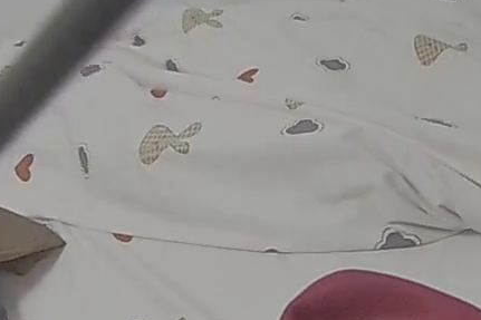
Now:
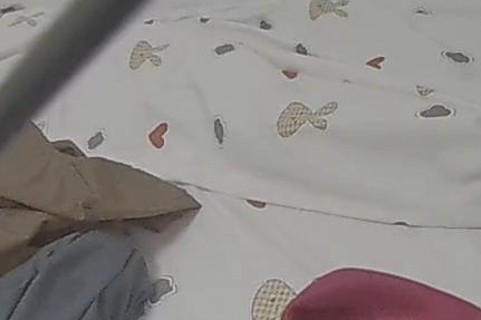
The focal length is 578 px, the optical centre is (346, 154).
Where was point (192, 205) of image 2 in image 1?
[56, 243]
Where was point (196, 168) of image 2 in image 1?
[61, 202]
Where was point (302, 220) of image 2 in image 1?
[170, 253]
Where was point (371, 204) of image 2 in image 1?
[239, 231]
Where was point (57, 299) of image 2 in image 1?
out of view
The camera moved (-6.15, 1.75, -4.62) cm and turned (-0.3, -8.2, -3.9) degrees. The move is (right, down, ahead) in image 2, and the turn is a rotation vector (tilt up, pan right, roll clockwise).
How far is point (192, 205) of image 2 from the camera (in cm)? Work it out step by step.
In image 1: (56, 243)
Lens distortion: too large to triangulate
Depth ~ 76.8 cm
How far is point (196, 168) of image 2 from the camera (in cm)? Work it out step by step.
In image 1: (61, 202)
Lens distortion: too large to triangulate
Depth ~ 84.2 cm
